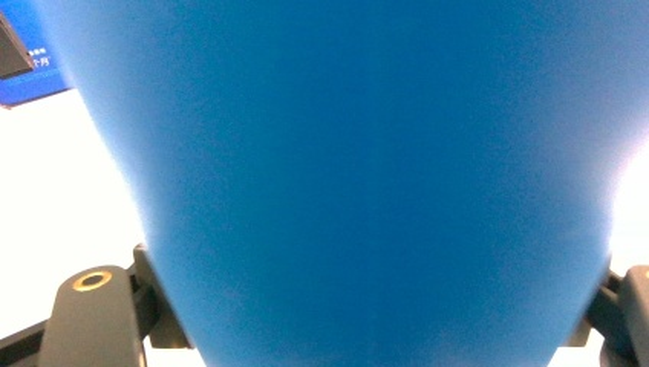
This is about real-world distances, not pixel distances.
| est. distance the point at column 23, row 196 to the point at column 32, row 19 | 0.230 meters. |
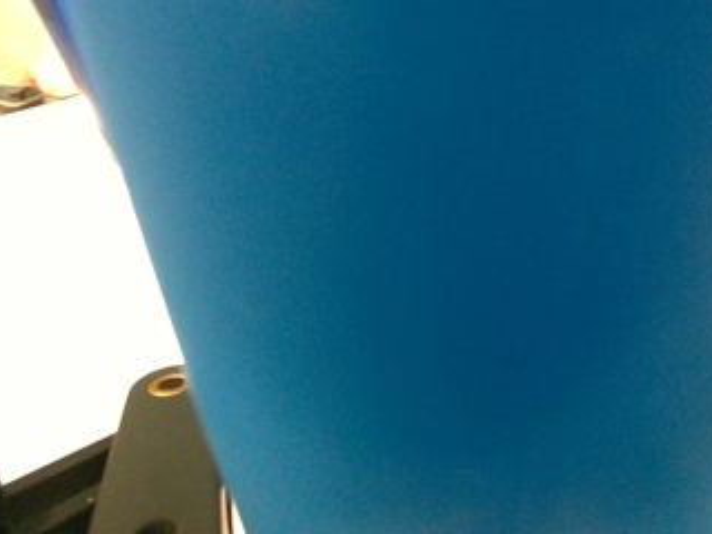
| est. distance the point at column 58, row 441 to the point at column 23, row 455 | 0.012 meters. |
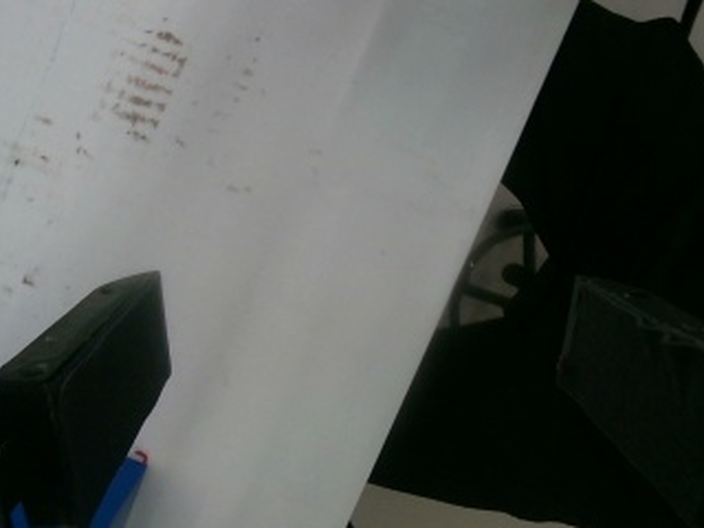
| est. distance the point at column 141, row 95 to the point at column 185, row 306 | 0.139 meters. |
